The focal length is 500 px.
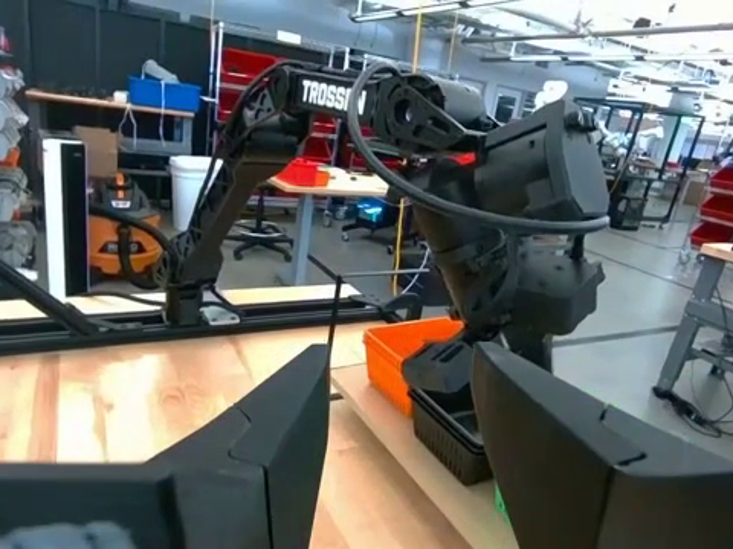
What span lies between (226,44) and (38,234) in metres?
2.337

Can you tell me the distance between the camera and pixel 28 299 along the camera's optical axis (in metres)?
0.631

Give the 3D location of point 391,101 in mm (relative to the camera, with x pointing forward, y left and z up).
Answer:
(369, -18, 128)

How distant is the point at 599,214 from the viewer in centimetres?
31.6

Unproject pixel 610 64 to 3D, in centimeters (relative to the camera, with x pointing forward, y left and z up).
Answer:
(544.1, -263.4, 227.4)

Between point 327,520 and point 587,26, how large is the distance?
6070 mm

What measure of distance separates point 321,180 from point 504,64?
3.793m

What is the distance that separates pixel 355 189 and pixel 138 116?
2.173 meters

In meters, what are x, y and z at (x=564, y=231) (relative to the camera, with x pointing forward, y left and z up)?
(0.309, -0.121, 0.027)

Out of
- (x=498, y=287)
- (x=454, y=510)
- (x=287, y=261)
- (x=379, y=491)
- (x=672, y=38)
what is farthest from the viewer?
(x=672, y=38)

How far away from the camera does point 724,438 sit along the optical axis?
7.539 feet

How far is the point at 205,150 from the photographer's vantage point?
412.9 centimetres

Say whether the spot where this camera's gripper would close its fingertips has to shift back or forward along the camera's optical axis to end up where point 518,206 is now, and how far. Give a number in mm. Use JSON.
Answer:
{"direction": "forward", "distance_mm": 217}

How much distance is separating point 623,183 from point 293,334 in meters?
5.904

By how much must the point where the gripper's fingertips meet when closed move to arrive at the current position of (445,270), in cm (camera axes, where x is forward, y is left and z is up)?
(27.3, -5.3, 2.2)

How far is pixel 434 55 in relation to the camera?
17.881 ft

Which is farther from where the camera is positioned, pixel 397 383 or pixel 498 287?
pixel 397 383

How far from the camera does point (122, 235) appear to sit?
8.841ft

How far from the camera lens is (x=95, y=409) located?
0.566 m

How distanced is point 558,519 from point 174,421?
57.4 cm

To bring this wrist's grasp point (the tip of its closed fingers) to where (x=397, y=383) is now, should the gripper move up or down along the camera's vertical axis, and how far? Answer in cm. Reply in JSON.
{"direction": "down", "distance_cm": 10.5}

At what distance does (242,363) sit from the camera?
28.00 inches

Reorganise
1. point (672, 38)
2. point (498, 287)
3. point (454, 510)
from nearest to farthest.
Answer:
1. point (498, 287)
2. point (454, 510)
3. point (672, 38)

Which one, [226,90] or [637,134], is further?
[637,134]

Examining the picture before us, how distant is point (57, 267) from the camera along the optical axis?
7.255 feet

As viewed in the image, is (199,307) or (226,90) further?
(226,90)

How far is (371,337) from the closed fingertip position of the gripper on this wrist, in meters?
0.488
